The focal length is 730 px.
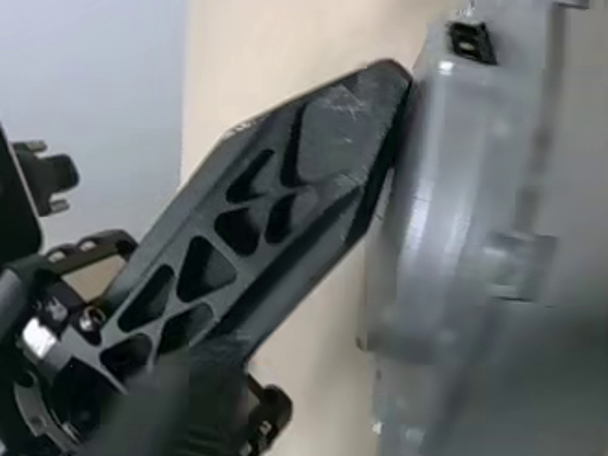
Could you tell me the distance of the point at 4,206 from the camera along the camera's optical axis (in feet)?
0.570

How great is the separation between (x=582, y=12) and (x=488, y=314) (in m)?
0.037

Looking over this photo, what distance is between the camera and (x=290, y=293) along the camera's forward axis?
12.9cm

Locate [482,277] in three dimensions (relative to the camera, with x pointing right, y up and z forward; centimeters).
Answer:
(2.1, -0.6, 8.4)

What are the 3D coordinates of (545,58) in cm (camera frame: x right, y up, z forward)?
(2.7, 1.9, 8.2)

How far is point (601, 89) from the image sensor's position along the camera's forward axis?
0.081m

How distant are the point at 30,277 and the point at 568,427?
105mm

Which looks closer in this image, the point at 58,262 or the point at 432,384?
the point at 432,384

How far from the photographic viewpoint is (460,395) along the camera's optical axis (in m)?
0.092

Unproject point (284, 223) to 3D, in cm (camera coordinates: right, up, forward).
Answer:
(-0.3, 0.1, 12.5)

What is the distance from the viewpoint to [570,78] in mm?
81

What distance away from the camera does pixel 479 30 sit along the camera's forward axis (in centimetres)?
9.6

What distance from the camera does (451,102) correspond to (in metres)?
0.087

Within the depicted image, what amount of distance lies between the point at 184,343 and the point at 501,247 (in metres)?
0.073

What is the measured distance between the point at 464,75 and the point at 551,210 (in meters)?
0.020

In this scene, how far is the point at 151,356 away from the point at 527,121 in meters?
0.087

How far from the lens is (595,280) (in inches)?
3.13

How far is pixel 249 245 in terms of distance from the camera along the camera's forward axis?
128 mm
